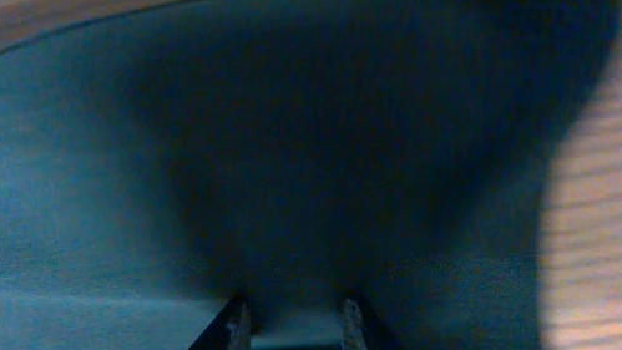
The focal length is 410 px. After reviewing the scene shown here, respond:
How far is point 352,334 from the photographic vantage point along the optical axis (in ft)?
0.267

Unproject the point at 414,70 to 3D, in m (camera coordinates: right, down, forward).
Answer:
(0.020, -0.021, 0.081)

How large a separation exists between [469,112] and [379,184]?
0.076 feet

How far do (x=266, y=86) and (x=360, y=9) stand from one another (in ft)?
0.077

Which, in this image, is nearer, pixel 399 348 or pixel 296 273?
pixel 399 348

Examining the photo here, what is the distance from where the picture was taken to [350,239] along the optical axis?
0.092m

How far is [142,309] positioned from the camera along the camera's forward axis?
0.322 ft

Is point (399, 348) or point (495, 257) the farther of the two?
point (495, 257)

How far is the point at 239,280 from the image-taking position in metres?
0.095

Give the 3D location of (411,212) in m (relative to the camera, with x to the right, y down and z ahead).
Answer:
(0.022, 0.008, 0.090)

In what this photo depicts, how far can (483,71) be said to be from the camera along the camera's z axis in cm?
8.1

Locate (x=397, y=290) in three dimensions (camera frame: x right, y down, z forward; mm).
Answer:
(20, 27, 95)

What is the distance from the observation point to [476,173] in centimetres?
8.7

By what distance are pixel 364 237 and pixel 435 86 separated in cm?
3.6

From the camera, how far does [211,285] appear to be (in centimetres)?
9.6

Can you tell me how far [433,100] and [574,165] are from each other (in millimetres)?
33

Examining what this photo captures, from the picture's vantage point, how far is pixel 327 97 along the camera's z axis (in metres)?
0.083

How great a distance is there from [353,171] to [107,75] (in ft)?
0.181

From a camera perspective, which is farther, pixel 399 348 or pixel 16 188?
pixel 16 188

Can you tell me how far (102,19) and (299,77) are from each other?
0.135 ft

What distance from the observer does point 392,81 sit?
82 millimetres
